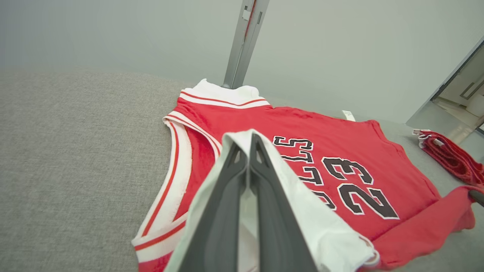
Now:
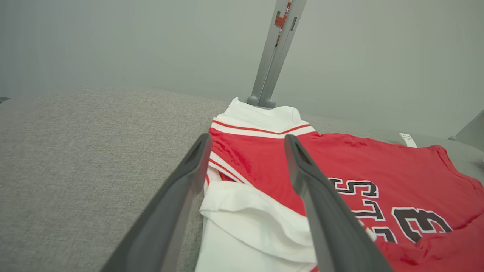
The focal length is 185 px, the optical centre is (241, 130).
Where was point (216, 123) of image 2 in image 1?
[184, 94]
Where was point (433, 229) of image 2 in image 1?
[353, 172]
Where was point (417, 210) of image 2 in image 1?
[342, 160]
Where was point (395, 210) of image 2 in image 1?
[324, 159]
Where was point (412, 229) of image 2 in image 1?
[336, 171]
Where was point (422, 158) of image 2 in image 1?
[357, 129]
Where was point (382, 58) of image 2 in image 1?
[338, 52]
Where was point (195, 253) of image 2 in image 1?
[163, 176]
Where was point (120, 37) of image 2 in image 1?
[93, 24]
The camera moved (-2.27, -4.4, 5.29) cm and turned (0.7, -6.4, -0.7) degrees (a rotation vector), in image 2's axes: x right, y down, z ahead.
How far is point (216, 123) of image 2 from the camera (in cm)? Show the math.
Match in image 1: (184, 94)
Lens distortion: small
Without the rotation = (184, 94) rotated by (-0.7, 6.4, 0.7) degrees = (206, 97)
Shift in y = 97 - 123 = -26 px
Pixels from centre = 97 - 130 = -33 px
Depth = (focal length * move down - pixels from centre * move ahead) / shift = (185 * (-4.4) - (-33) * 5.29) / (-26) = (-814 - (-174.57)) / (-26) = -639.43 / (-26) = 24.6 cm
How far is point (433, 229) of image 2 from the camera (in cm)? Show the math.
Match in image 1: (353, 172)
Lens distortion: too large to triangulate
Depth ~ 19.0 cm
